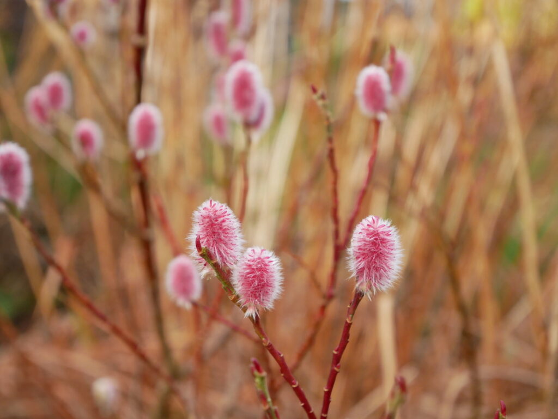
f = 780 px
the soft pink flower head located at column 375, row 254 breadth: 2 cm
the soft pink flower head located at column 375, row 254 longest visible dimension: 3 cm
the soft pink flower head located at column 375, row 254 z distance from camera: 29 cm
